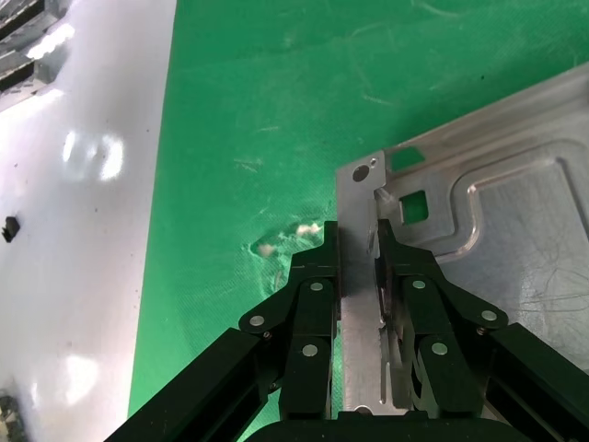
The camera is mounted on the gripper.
Question: please estimate depth for the surface at column 529, row 280
a: 7.3 cm
b: 29.5 cm
c: 3.6 cm
d: 14.7 cm
Answer: d: 14.7 cm

Question: Who's farther from the camera here, the surface at column 123, row 156 or the surface at column 454, row 401?
a: the surface at column 454, row 401
b: the surface at column 123, row 156
Answer: b: the surface at column 123, row 156

Question: The surface at column 532, row 46 closer than 30 cm to the lens?
a: No
b: Yes
Answer: b: Yes

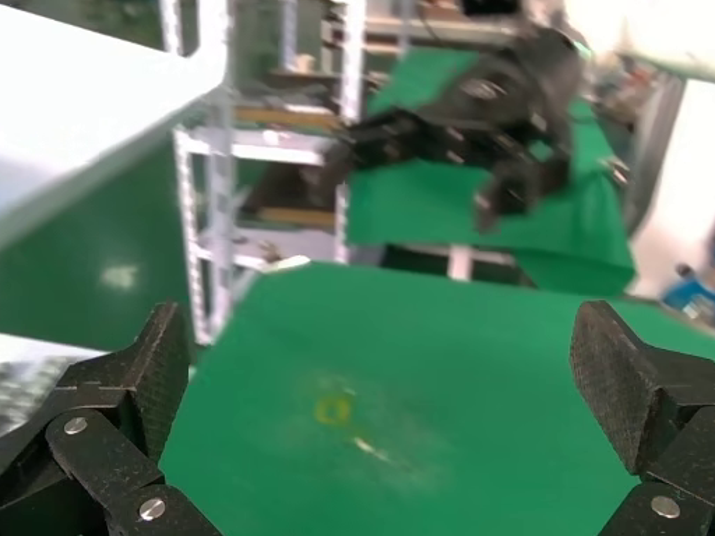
Question: please estimate depth for the surface at column 573, row 429
a: 101.3 cm
b: 59.6 cm
c: 35.1 cm
Answer: b: 59.6 cm

Question: Who's farther from the camera here, the surface at column 511, row 505 or the surface at column 595, row 257?
a: the surface at column 511, row 505
b: the surface at column 595, row 257
Answer: b: the surface at column 595, row 257

Question: The surface at column 460, row 112 closer than 56 cm to the lens?
a: Yes
b: No
Answer: a: Yes

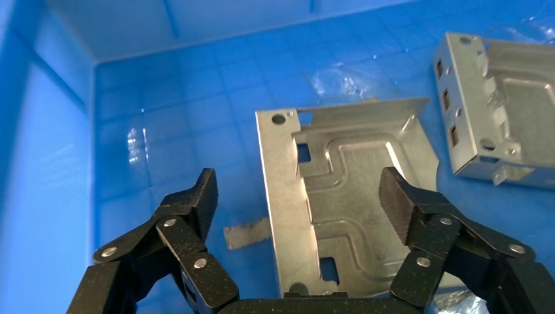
Question: please estimate depth for the surface at column 196, row 148
a: 22.3 cm
b: 14.4 cm
Answer: a: 22.3 cm

Question: Who's farther from the camera here, the surface at column 242, row 154 or the surface at column 429, row 47?
a: the surface at column 242, row 154
b: the surface at column 429, row 47
Answer: b: the surface at column 429, row 47

Question: The surface at column 110, row 255 closer than 7 cm to the lens?
a: No
b: Yes
Answer: a: No

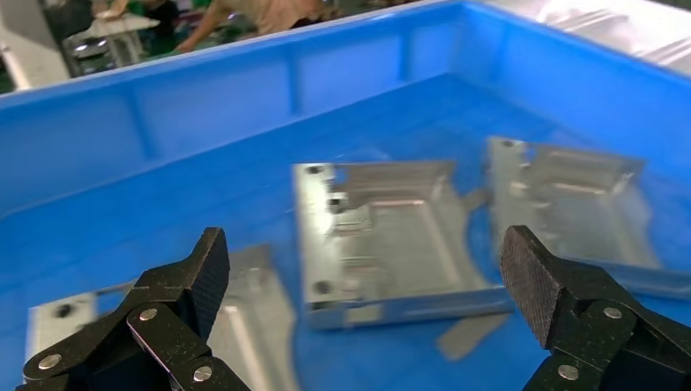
Question: please estimate depth for the surface at column 264, row 219
a: 47.6 cm
b: 117.7 cm
c: 74.9 cm
d: 30.3 cm
Answer: d: 30.3 cm

Question: Who's farther from the camera here, the surface at column 125, row 360 or the surface at column 68, row 305?
a: the surface at column 125, row 360
b: the surface at column 68, row 305
Answer: b: the surface at column 68, row 305

Question: The surface at column 647, row 384 closer than 5.5 cm to the lens?
a: No
b: Yes
Answer: a: No

